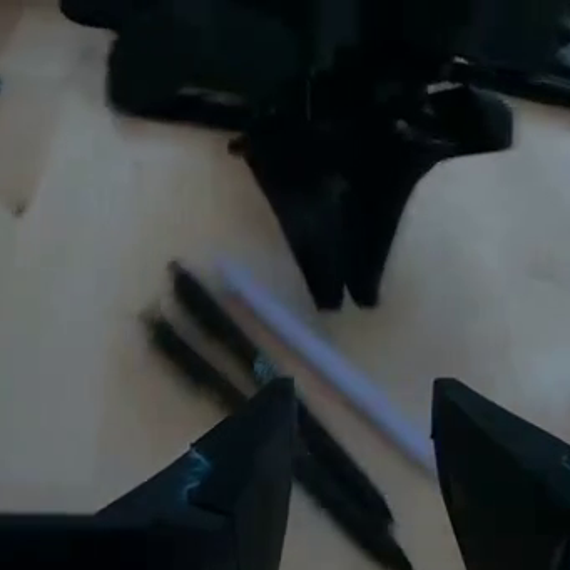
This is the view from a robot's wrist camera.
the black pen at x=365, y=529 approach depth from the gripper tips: 5.9 cm
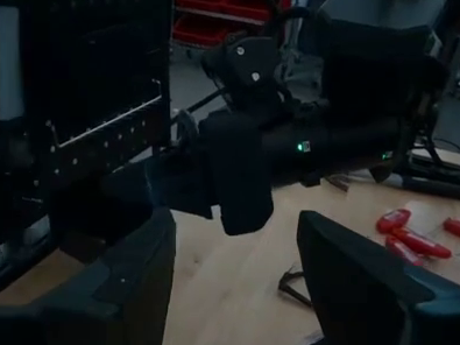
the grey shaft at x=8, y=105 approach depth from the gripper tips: 28.5 cm
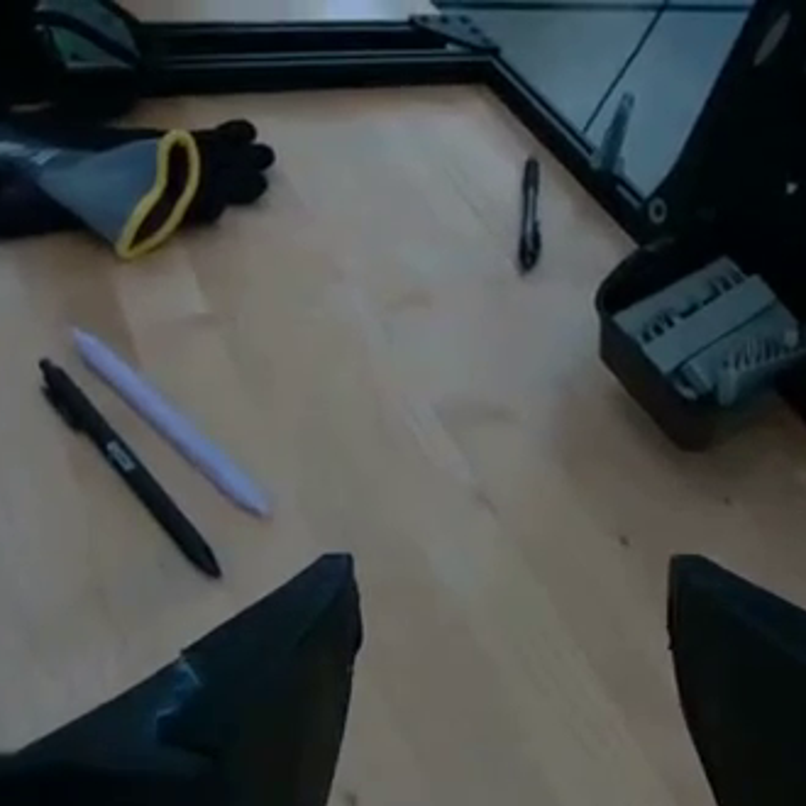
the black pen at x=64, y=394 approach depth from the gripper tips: 25.1 cm
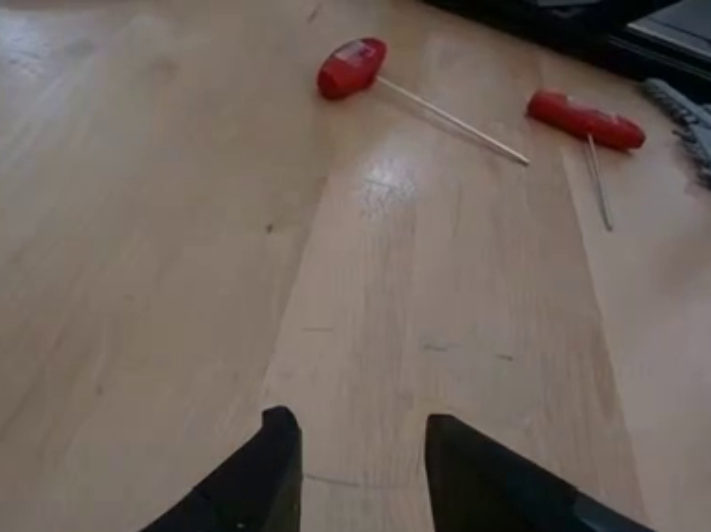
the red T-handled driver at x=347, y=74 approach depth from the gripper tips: 25.2 cm
